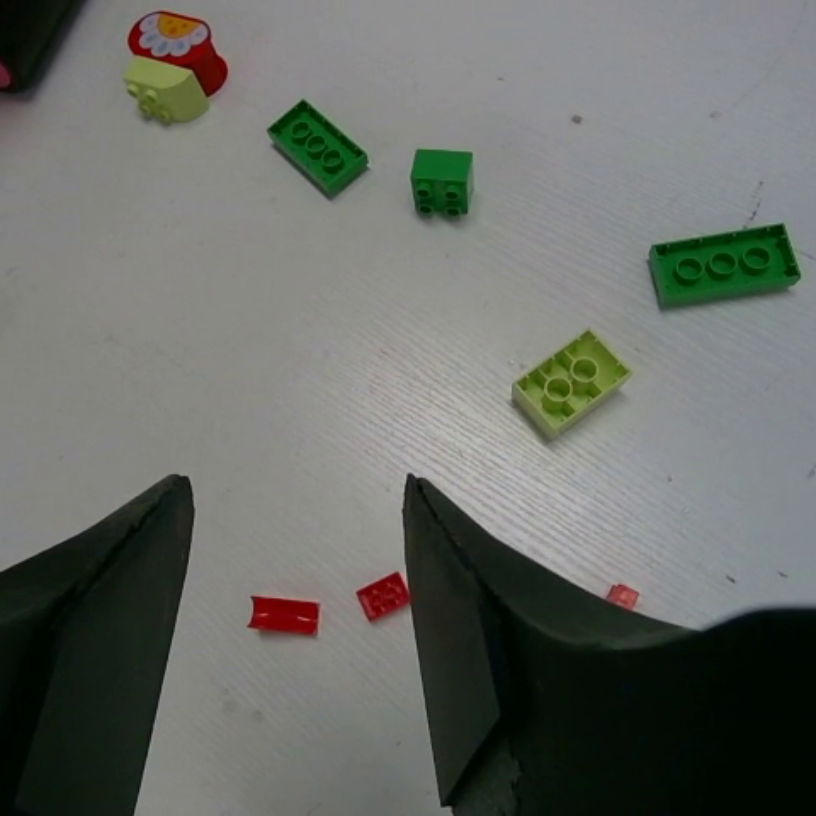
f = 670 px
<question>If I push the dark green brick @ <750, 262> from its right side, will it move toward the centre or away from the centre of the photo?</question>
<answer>toward the centre</answer>
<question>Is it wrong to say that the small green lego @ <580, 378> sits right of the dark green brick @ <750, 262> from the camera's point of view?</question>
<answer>yes</answer>
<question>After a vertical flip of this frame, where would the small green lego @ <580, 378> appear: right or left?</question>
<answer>right</answer>
